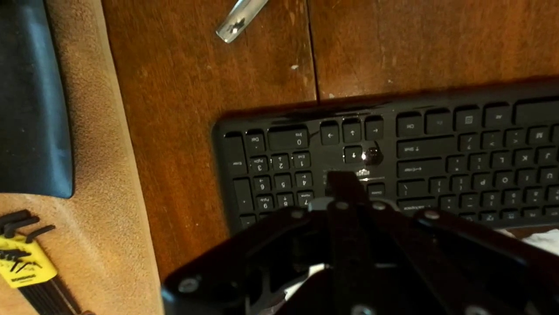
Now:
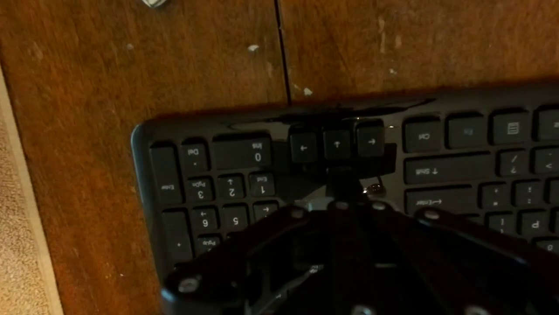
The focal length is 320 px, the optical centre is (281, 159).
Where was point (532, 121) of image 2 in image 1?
[482, 114]
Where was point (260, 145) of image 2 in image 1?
[300, 134]
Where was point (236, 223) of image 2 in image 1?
[283, 186]
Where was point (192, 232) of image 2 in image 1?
[253, 193]
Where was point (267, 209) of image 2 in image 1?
[304, 176]
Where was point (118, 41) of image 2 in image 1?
[201, 64]
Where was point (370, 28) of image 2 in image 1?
[375, 53]
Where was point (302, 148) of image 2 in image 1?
[329, 135]
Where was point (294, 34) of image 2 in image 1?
[323, 57]
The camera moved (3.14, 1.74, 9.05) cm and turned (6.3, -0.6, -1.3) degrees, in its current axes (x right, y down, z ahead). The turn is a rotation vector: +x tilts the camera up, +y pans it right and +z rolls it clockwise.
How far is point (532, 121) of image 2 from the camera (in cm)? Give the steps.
Match in image 1: (482, 114)
Lens distortion: small
Corrected for the turn = (482, 114) rotated by (-6.3, 0.6, 1.3) degrees = (486, 154)
Shift in x = 486 - 532 = -46 px
Pixels from centre = 486 - 281 = 205 px
Depth = (focal length * move right - pixels from centre * move ahead) / shift = (320 * 3.14 - 205 * 9.05) / (-46) = (1004.8 - 1855.25) / (-46) = -850.45 / (-46) = 18.5 cm
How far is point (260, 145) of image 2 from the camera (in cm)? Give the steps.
Match in image 1: (300, 134)
Lens distortion: small
Corrected for the turn = (300, 134) rotated by (-6.3, 0.6, 1.3) degrees = (303, 170)
Shift in x = 303 - 260 = 43 px
Pixels from centre = 303 - 281 = 22 px
Depth = (focal length * move right - pixels from centre * move ahead) / shift = (320 * 3.14 - 22 * 9.05) / 43 = (1004.8 - 199.1) / 43 = 805.7 / 43 = 18.7 cm
